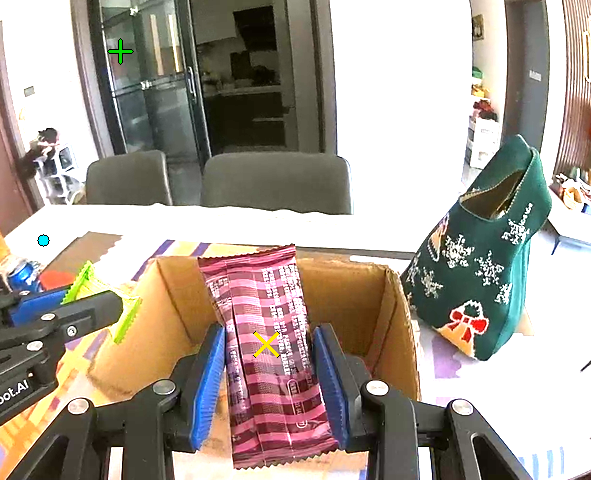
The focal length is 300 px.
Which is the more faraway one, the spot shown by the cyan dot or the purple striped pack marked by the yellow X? spot shown by the cyan dot
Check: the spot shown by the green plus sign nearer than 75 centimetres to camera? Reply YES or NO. NO.
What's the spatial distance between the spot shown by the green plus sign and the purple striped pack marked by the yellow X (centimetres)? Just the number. 197.8
